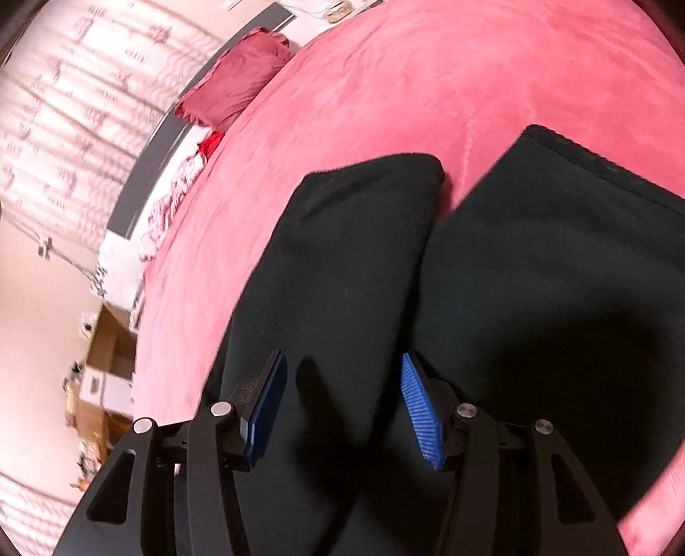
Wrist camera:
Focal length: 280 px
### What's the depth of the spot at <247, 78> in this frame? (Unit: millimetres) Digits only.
1157

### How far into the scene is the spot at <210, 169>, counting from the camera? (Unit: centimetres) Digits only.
95.4

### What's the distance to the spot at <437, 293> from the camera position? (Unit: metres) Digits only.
0.121

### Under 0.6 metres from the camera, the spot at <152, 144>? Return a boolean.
False

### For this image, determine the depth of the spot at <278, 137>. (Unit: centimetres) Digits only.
46.9

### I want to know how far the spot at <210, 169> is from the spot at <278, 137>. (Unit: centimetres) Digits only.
65.7

